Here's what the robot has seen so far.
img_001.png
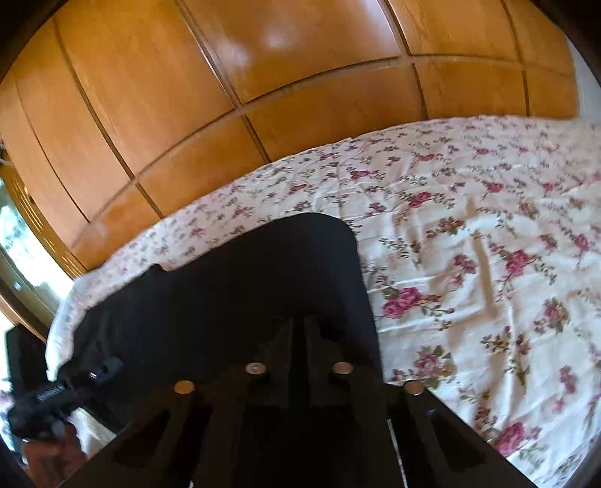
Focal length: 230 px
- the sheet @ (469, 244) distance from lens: 141 millimetres
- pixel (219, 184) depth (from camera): 536 millimetres
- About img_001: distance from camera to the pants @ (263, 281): 150 millimetres
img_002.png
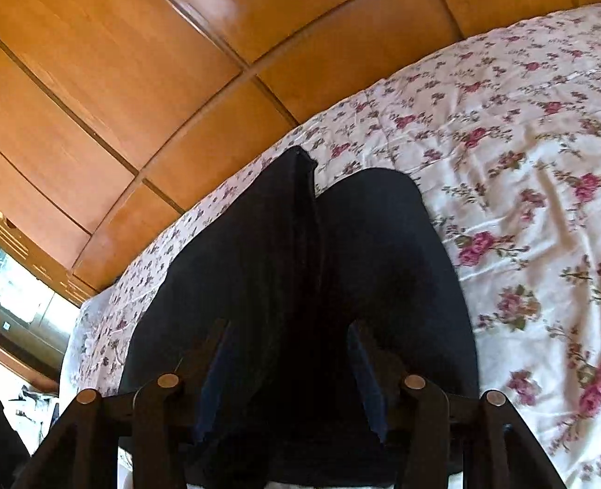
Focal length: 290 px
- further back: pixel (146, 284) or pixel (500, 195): pixel (146, 284)
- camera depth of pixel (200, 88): 473 millimetres
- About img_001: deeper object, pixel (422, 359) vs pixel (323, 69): pixel (323, 69)
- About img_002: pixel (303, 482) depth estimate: 120 millimetres
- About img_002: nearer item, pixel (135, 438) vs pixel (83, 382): pixel (135, 438)
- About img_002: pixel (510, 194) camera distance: 157 millimetres
